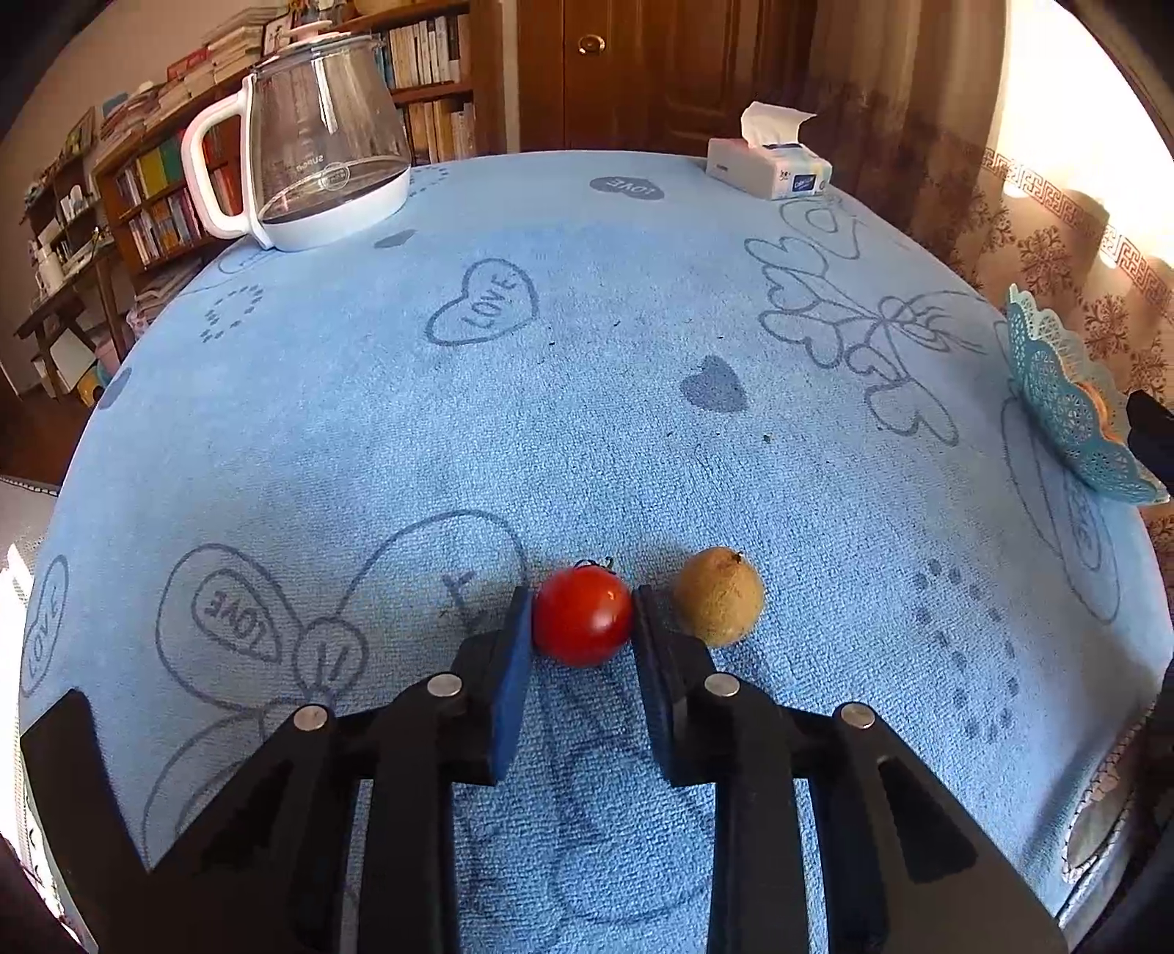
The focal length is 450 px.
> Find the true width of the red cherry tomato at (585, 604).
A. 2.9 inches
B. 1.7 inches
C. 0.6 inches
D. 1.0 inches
D.
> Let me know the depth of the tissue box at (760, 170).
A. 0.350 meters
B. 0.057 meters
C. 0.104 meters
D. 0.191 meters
A.
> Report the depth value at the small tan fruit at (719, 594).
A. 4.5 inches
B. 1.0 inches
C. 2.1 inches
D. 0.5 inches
A.
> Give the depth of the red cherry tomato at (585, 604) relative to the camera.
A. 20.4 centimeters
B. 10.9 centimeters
B.
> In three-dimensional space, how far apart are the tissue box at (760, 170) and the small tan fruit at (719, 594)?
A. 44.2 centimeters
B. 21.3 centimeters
A.
